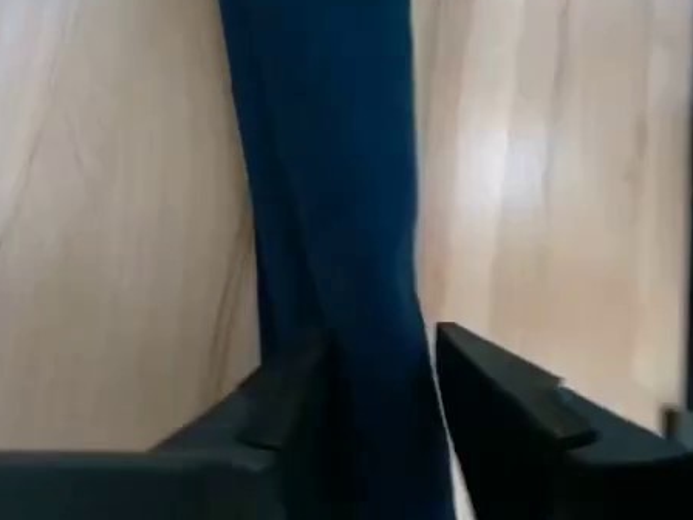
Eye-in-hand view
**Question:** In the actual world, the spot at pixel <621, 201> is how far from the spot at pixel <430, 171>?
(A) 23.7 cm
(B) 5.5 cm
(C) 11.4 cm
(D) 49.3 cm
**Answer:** C

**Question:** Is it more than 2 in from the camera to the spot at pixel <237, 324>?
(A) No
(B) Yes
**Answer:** B

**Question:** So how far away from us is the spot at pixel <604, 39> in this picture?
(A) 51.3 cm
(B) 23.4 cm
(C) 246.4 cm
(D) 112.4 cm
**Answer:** B

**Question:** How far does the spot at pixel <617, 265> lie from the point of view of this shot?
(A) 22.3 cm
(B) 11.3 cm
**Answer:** A

